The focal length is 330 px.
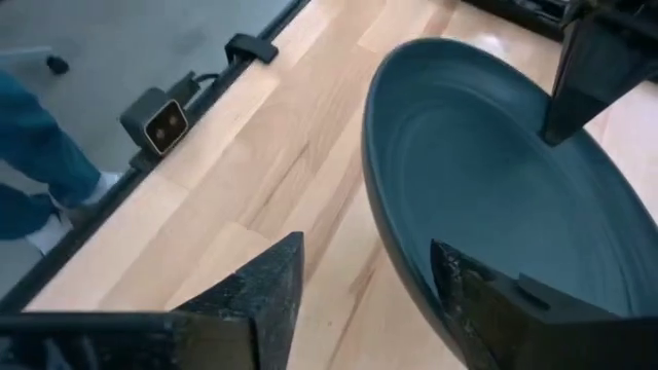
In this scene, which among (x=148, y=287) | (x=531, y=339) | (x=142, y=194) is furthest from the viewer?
(x=142, y=194)

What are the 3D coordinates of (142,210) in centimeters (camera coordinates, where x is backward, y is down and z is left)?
(-30.3, 2.1, 17.2)

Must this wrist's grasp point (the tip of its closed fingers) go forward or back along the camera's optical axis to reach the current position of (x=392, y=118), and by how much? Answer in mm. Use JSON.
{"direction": "forward", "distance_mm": 49}

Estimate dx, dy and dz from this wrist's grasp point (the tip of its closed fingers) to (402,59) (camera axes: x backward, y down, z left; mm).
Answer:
(-58, -83, -25)

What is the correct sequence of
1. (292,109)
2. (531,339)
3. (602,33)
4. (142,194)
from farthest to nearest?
(292,109), (142,194), (602,33), (531,339)

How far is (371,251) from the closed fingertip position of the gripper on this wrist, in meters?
0.206

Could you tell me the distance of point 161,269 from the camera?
11.11 inches

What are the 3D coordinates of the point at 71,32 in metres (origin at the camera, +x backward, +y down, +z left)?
(-1.456, -0.685, 1.146)

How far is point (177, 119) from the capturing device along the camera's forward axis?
31.6cm

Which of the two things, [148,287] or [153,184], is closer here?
[148,287]

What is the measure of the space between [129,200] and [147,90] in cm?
10.2

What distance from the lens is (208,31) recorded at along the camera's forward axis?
1553mm

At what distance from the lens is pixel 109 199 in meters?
0.304

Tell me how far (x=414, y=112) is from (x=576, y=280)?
11.5 centimetres

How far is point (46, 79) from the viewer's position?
52.05 inches

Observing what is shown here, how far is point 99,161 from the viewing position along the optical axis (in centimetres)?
118.7

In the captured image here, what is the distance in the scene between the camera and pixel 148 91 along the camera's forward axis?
0.300 metres

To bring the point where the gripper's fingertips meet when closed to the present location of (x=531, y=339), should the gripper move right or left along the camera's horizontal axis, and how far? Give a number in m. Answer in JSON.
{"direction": "right", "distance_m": 0.025}

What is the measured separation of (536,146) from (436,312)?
0.501 feet

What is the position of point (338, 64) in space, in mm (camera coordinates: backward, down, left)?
(-411, -152, -9)

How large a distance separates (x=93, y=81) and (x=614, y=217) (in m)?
1.680

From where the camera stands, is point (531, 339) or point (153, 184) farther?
point (153, 184)

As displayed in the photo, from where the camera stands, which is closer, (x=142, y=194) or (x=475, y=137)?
(x=475, y=137)

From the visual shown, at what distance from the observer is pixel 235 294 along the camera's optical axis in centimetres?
6.5

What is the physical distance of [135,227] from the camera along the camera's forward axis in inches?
11.61

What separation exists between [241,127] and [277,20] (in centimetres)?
17.8

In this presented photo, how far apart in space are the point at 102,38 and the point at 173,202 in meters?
1.589
